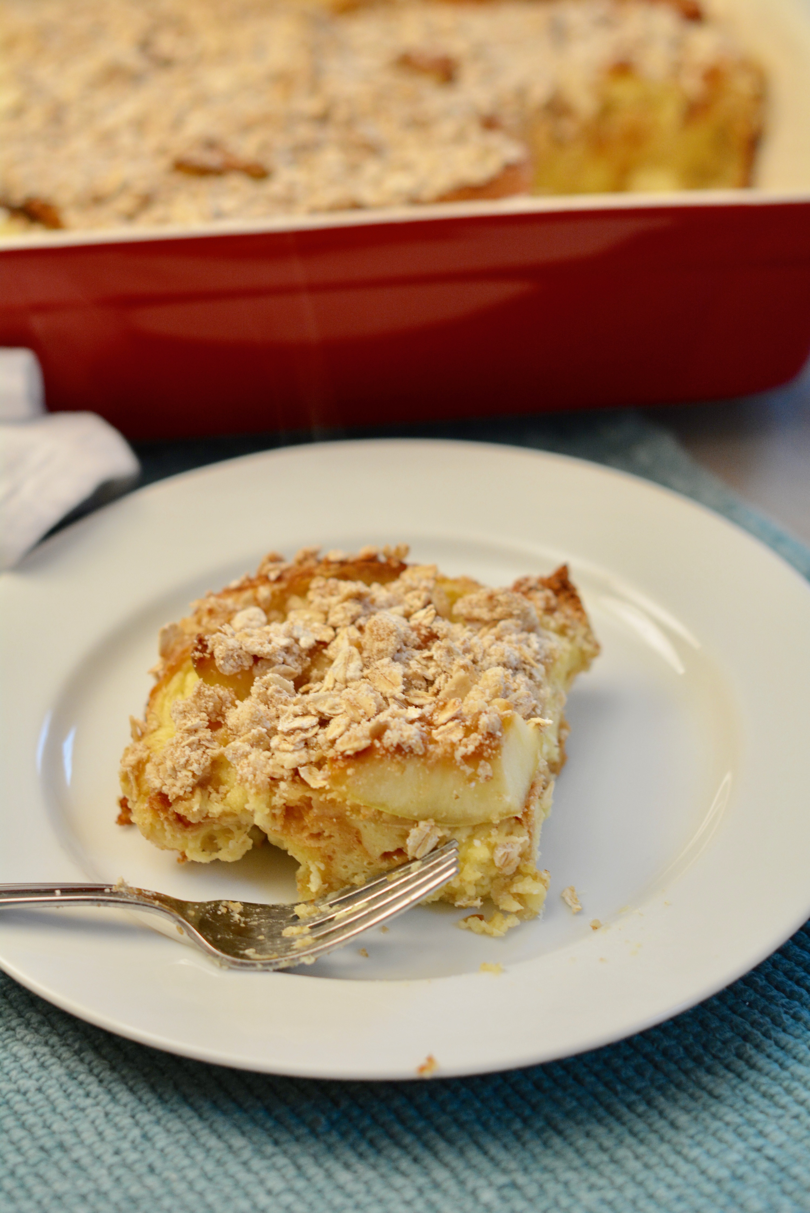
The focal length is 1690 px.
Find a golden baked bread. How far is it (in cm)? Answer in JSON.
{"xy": [363, 725], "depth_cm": 35.9}
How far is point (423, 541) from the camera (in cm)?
48.0
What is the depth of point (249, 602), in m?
0.41
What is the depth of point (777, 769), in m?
0.39
